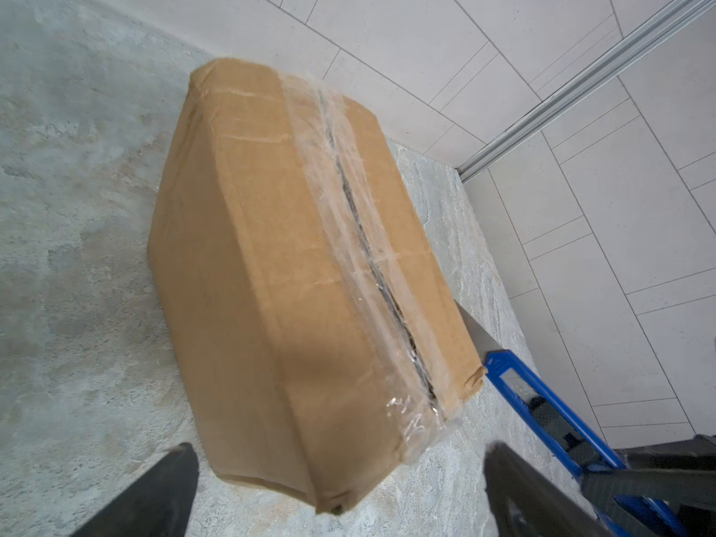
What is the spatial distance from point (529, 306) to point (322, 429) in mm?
719

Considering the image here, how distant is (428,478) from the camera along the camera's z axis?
1.081 feet

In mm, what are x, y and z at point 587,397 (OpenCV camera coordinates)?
(458, 243, 618)

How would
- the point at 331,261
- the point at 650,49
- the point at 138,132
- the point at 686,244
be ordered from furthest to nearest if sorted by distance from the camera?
the point at 650,49 > the point at 686,244 > the point at 138,132 > the point at 331,261

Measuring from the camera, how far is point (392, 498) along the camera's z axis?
0.951ft

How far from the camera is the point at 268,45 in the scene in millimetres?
407

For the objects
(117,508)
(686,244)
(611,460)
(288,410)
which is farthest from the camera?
(686,244)

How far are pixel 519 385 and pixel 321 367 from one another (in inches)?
6.52

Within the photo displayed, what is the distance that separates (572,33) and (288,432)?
715mm

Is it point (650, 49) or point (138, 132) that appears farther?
point (650, 49)

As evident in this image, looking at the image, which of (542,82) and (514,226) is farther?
(514,226)

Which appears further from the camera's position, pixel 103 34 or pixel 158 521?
pixel 103 34

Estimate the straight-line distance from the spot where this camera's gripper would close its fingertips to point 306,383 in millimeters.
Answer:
25

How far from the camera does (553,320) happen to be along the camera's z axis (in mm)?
666

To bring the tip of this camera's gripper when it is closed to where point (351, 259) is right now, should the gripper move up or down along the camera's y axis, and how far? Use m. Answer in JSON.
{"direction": "up", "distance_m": 0.059}

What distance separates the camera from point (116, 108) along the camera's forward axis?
265 mm

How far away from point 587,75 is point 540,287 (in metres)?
0.393

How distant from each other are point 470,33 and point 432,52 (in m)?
0.058

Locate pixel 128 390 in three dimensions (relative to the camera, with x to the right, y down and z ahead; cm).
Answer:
(-15.7, 7.7, 19.1)

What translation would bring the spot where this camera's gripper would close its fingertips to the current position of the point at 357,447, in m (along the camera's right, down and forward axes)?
(0.006, 0.003, 0.013)

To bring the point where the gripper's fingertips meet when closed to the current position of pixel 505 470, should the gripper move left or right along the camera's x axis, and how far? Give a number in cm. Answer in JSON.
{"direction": "right", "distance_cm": 4.6}

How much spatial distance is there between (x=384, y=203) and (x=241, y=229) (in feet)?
0.275

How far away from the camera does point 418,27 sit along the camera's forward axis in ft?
1.489

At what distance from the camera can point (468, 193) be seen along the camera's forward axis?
2.662ft

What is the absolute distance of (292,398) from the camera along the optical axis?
0.099 metres

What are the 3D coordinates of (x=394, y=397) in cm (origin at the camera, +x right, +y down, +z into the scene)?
(1.4, 4.9, 11.9)

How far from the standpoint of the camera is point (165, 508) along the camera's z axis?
70mm
